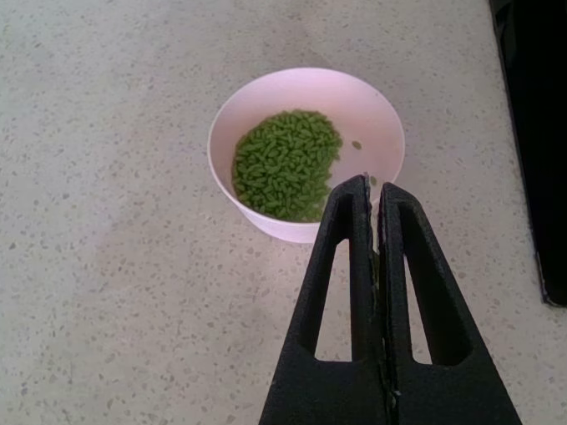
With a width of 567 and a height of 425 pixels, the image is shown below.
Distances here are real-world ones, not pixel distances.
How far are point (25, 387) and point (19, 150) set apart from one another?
0.169m

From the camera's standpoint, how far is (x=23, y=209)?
362mm

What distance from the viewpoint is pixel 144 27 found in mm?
453

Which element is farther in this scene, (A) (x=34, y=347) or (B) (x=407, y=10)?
(B) (x=407, y=10)

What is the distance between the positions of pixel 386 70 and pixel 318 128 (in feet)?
0.278

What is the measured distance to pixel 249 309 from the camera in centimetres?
31.5

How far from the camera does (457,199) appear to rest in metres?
0.345

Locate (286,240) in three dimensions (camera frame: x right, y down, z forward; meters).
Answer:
(0.003, 0.018, 0.336)

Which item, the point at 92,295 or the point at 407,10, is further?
the point at 407,10

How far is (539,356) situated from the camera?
0.287 meters

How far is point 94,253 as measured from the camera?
34.2 cm

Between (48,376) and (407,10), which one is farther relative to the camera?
(407,10)

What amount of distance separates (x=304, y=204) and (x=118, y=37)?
224 mm

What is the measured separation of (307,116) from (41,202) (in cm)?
18.5

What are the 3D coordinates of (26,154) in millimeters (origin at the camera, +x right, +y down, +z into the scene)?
(-177, -40, 387)

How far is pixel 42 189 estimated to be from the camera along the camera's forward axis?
37.0 cm

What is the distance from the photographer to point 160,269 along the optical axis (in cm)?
33.3

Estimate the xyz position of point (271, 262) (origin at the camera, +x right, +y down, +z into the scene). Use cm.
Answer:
(-0.7, 3.0, 32.9)

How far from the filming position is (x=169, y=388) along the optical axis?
0.968 ft

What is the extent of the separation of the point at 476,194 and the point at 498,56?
135mm

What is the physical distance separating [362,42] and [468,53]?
0.082 m
